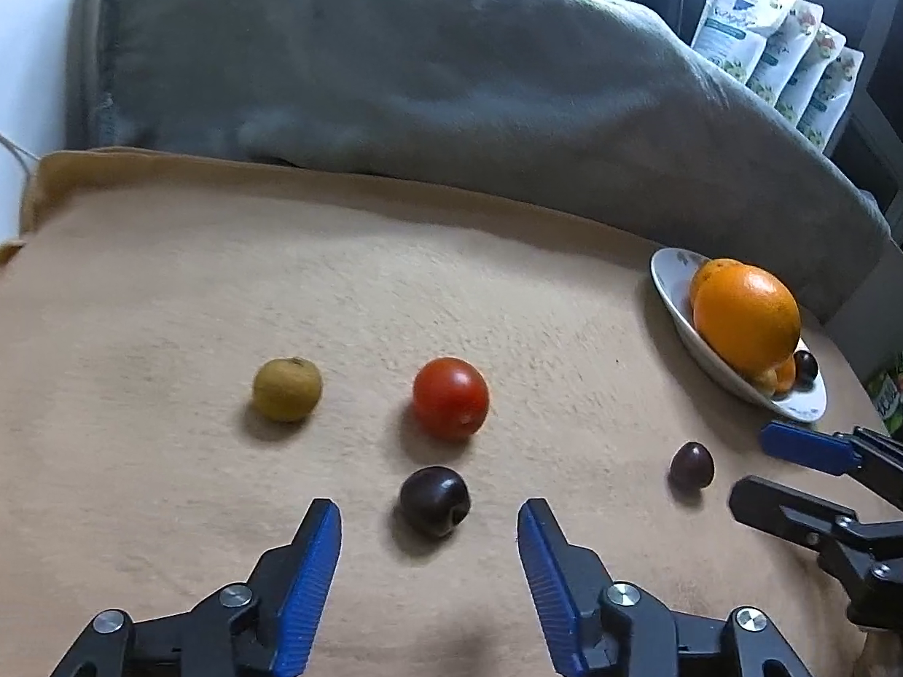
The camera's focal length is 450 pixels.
front-most of the grey blanket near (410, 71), the yellow-brown fruit = The yellow-brown fruit.
estimated width of the yellow-brown fruit = 2.6 cm.
the red tomato range from camera = 16.5 cm.
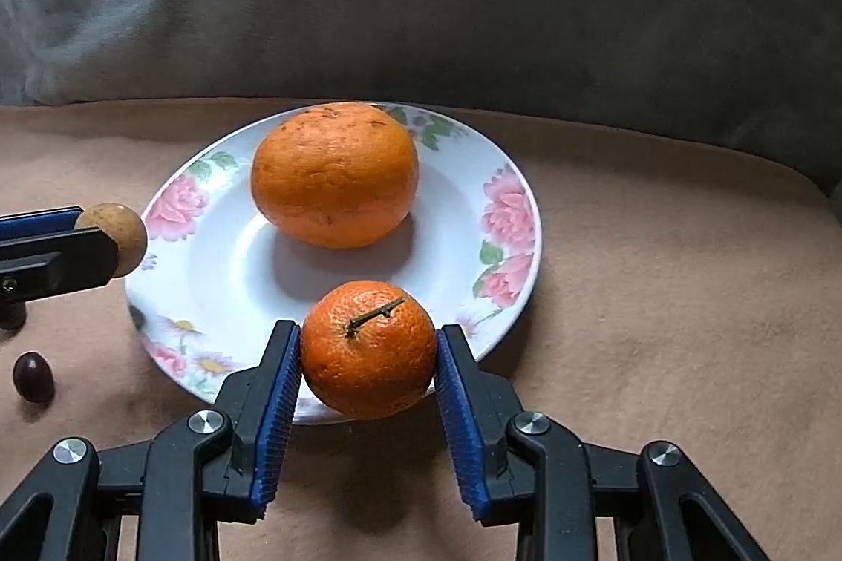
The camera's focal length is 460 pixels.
front-most of the small mandarin, the large orange = The small mandarin.
estimated width of the small mandarin = 3.3 cm.
the tan cloth range from camera = 16.7 cm.
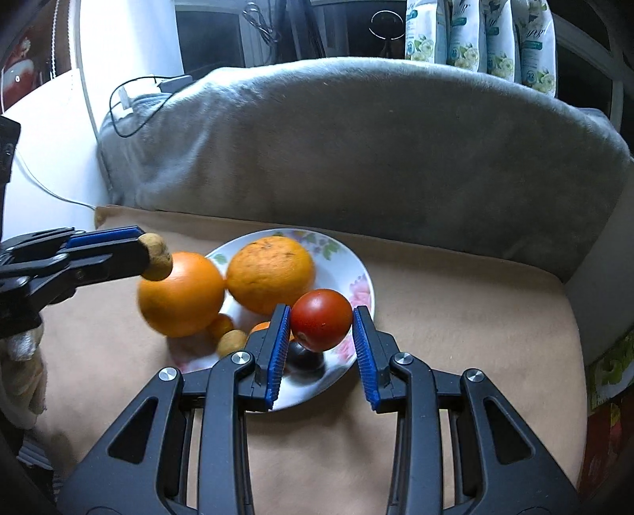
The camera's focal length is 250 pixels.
front-most of the tomato, the smooth orange = The tomato.
estimated width of the tomato = 3.0 cm.
the dark fruit near (306, 359) range from camera = 13.8 cm.
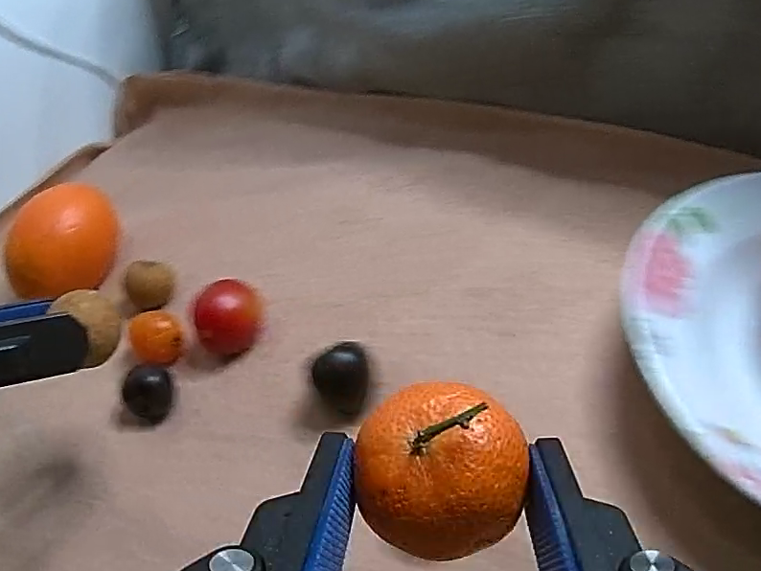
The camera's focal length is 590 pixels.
front-most of the small mandarin, the floral plate = The small mandarin.
